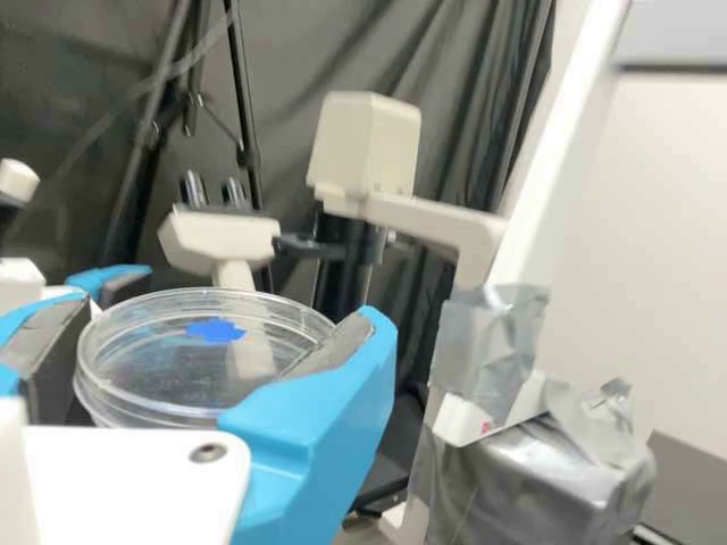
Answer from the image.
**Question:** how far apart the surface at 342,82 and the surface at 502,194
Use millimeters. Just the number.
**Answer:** 476

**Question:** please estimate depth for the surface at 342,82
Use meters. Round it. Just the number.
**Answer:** 0.97

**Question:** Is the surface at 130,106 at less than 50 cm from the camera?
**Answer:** no

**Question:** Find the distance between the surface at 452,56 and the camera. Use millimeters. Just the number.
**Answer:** 1106

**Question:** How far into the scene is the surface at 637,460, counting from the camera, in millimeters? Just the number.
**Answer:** 273

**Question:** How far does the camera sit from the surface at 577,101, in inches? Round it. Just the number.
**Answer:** 11

